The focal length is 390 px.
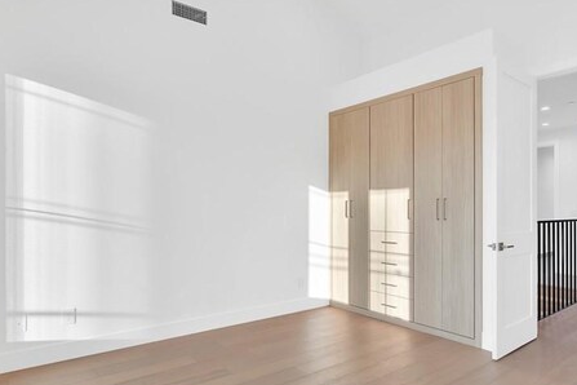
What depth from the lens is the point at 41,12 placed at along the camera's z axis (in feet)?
10.6

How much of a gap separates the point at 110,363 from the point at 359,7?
183 inches

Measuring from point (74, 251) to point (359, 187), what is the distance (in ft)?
8.93

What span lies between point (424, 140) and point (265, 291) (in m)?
2.27

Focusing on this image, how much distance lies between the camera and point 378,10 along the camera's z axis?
15.9ft

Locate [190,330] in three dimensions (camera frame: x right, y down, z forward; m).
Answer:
(-0.90, 1.29, 3.72)

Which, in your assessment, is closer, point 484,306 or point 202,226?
point 484,306

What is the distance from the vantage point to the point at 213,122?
3976mm

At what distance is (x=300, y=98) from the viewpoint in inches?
180

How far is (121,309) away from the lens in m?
3.42

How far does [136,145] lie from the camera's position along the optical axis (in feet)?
11.7

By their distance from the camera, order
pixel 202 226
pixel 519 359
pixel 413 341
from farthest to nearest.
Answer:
pixel 202 226 > pixel 413 341 > pixel 519 359

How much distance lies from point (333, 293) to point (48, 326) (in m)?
2.76

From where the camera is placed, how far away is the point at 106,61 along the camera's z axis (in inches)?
136

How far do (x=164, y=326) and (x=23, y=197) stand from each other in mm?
1509

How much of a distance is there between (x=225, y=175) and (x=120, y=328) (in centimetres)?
164

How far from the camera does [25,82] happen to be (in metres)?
3.13

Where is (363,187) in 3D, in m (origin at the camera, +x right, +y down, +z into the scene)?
(0.84, -0.05, 4.23)

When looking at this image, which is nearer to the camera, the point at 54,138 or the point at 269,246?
the point at 54,138

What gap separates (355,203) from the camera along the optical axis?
4338 mm

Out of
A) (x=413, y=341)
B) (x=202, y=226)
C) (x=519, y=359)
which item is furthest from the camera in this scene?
(x=202, y=226)

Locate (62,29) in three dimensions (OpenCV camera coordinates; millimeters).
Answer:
(-1725, -1260, 3288)

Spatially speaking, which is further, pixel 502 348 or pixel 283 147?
pixel 283 147
